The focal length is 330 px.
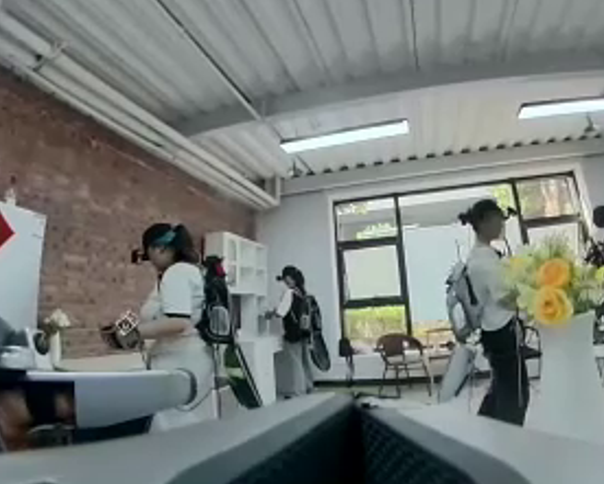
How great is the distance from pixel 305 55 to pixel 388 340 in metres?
3.123

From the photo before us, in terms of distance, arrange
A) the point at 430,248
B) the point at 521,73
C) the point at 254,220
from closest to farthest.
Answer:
the point at 521,73
the point at 430,248
the point at 254,220

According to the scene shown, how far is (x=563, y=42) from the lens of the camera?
6.324ft

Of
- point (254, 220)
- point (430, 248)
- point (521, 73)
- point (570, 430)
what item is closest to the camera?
point (570, 430)

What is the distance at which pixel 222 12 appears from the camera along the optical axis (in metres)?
1.959

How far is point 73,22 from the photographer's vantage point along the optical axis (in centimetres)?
189.3

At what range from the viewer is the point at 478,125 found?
135.55 inches

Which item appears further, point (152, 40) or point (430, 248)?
point (430, 248)

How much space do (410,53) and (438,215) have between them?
259.3 cm

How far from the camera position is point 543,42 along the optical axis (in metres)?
1.975

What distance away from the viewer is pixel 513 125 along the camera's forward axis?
3.378 meters

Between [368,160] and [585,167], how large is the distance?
308.9 cm

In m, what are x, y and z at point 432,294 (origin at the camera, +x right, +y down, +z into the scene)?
(1.736, 0.726, 4.208)

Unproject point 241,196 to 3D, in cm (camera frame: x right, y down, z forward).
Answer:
(-81.1, -60.9, 441.5)

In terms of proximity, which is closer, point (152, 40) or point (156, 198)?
point (152, 40)

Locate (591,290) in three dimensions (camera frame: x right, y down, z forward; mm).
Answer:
(312, 58, 278)

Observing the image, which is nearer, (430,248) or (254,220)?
(430,248)

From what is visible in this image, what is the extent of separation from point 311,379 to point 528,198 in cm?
383.9

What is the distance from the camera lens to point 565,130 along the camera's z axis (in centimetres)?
336.0

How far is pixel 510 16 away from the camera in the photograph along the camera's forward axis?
5.902ft

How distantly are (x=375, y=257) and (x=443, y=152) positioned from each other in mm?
1761

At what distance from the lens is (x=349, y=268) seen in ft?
15.399

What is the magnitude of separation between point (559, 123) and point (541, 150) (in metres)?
0.533
